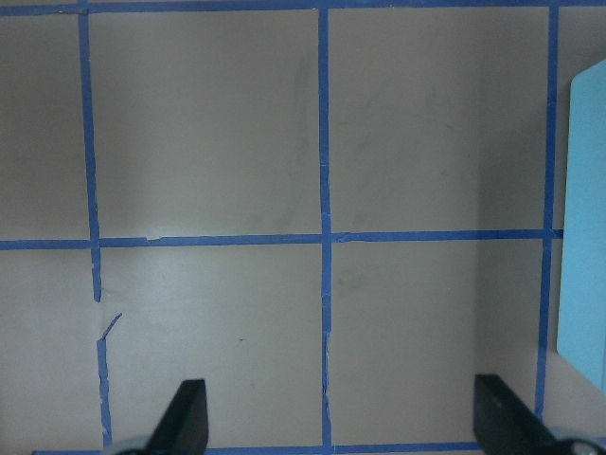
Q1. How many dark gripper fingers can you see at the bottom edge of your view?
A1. There are two dark gripper fingers at the bottom edge.

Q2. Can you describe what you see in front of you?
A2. I see a flat grey-beige surface divided into large rectangles by blue lines, one of which has a gap on the left side. A light blue, flat-looking object is partly visible at the right edge. Two dark gripper fingers reach in from the bottom.

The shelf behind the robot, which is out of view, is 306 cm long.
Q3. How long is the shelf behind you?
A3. The shelf behind me is 306 cm long.

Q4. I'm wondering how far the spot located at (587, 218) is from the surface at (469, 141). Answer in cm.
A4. 13.5 centimeters

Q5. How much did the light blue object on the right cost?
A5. I can't tell what the light blue object cost from a photo.

